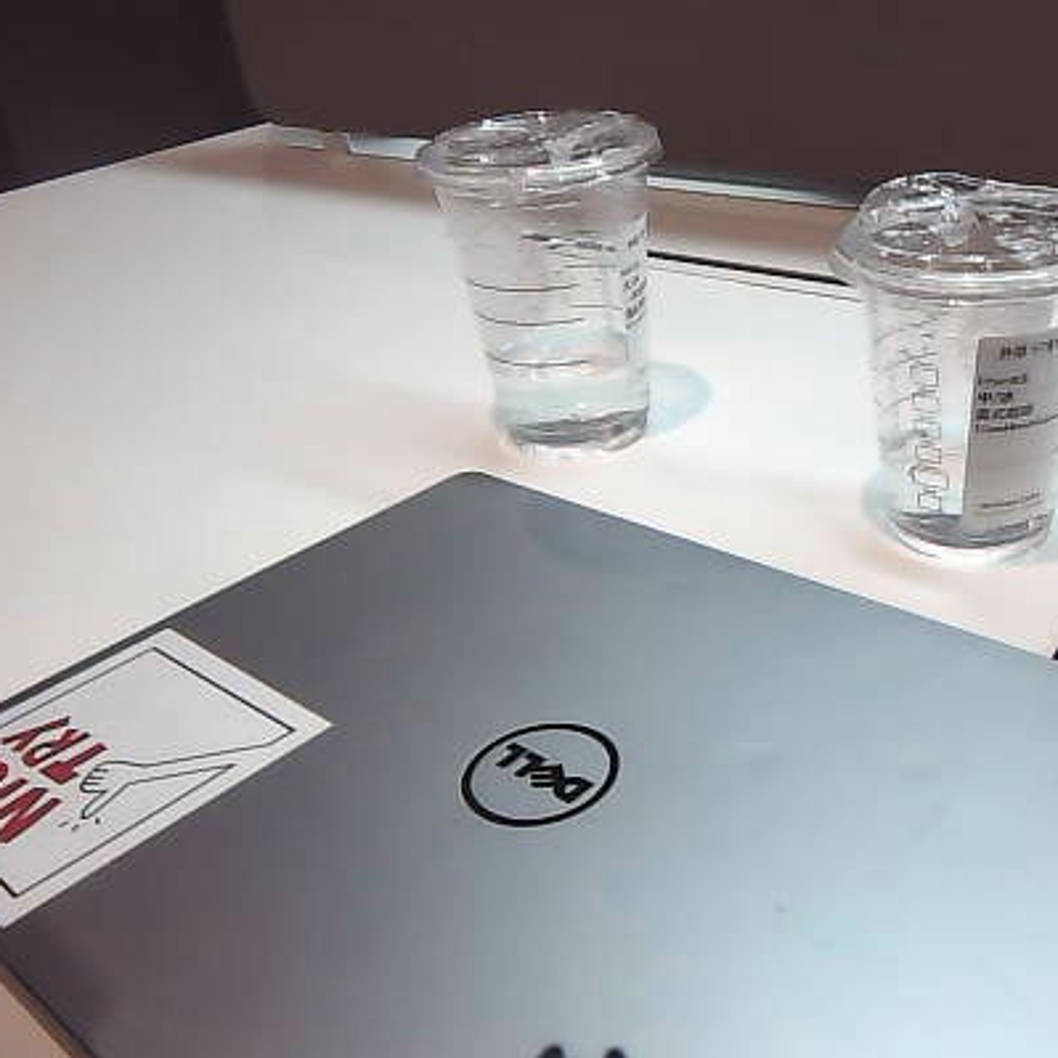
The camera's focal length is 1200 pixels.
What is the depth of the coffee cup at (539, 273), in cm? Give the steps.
True span ≈ 13.2 cm
Edge pixels: (539, 112), (539, 446)
Span in pixels = 446 - 112 = 334 px
Depth = focal length * true span / span in pixels = 1200 * 13.2 / 334 = 47.4 cm
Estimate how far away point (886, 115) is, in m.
0.74
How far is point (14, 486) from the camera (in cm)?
53.3
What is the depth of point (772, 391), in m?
0.56
